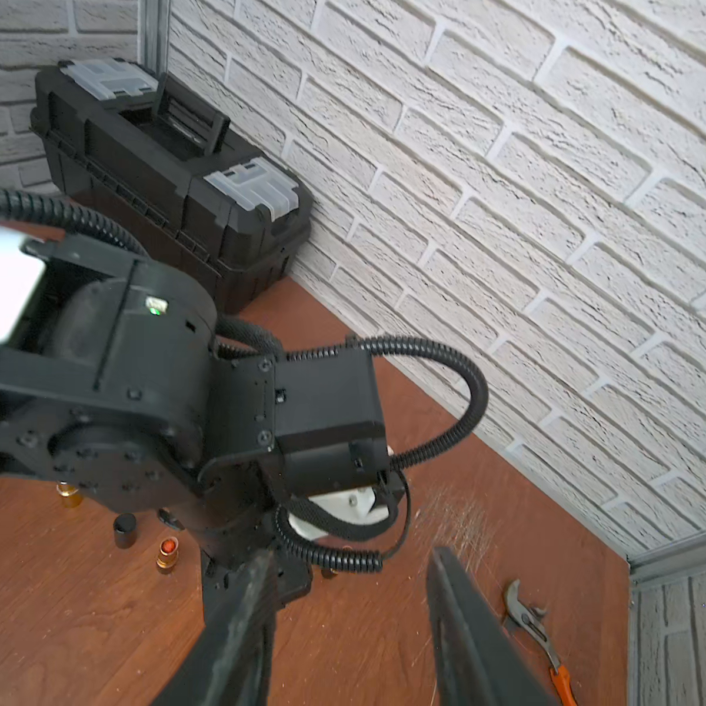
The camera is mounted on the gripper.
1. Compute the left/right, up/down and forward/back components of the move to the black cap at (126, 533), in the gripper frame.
Left by 23.0 centimetres, down by 24.3 centimetres, forward by 21.1 centimetres
